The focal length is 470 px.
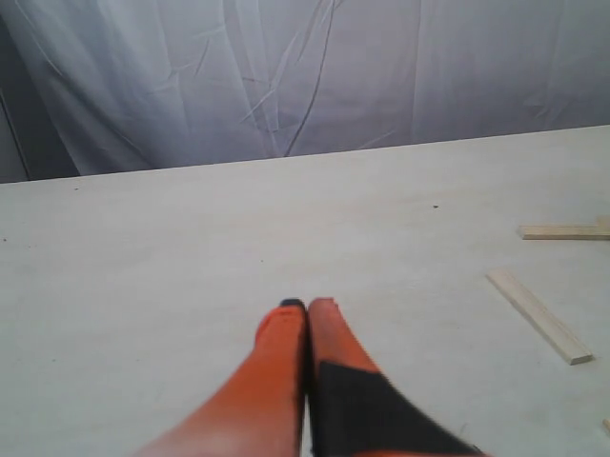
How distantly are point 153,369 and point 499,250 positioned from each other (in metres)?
0.343

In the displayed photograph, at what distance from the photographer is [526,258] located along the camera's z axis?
0.465 metres

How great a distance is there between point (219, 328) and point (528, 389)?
0.769 ft

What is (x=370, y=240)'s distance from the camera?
0.499m

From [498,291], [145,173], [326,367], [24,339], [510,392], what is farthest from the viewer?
[145,173]

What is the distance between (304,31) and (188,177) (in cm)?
30.4

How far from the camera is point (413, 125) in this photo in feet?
2.816

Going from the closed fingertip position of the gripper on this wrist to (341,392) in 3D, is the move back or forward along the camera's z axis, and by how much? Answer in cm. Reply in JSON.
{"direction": "back", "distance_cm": 4.4}

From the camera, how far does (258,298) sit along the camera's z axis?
420mm

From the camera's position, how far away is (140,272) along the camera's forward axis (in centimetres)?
46.0

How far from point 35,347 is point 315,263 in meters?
0.249

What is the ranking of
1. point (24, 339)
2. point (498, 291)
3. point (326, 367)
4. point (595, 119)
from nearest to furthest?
point (326, 367) → point (24, 339) → point (498, 291) → point (595, 119)

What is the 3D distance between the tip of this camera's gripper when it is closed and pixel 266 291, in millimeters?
314

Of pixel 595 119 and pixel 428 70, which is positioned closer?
pixel 428 70

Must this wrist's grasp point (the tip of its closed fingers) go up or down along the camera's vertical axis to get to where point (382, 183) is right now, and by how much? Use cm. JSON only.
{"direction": "up", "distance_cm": 6.4}

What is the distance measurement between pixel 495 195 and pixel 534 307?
211 mm

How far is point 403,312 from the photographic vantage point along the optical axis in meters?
0.399

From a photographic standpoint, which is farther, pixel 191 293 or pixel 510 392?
pixel 191 293

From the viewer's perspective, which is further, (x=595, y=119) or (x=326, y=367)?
(x=595, y=119)

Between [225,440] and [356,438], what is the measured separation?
1.7cm

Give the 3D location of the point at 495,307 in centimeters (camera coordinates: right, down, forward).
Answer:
(16.4, 8.5, 40.4)

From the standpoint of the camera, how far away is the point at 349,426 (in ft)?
0.216

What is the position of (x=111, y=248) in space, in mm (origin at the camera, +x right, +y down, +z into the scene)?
(-204, 43, 500)

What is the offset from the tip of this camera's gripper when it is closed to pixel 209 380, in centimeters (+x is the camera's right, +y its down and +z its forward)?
(-7.0, 9.4, 22.3)

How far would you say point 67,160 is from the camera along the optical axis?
37.53 inches

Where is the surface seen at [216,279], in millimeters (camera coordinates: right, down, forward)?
(-82, 69, 447)

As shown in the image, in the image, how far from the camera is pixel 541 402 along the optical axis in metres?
0.320
